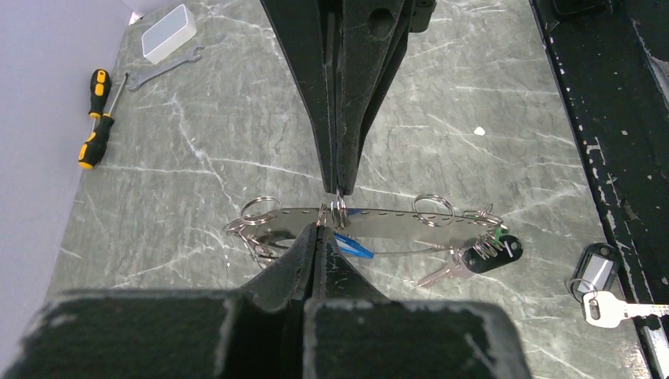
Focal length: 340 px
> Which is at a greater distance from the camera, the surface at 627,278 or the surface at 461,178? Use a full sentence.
Given the surface at 627,278 and the surface at 461,178, the farther one from the lens is the surface at 461,178.
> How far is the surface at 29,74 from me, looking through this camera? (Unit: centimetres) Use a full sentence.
Measured from the camera, the surface at 29,74 is 54.7 cm away.
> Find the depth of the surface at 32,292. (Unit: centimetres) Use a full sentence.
Measured from the camera, the surface at 32,292 is 50.4 cm away.
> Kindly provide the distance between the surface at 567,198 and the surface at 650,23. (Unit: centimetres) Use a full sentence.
The straight-line distance between the surface at 567,198 and the surface at 650,23 is 17.4 cm.
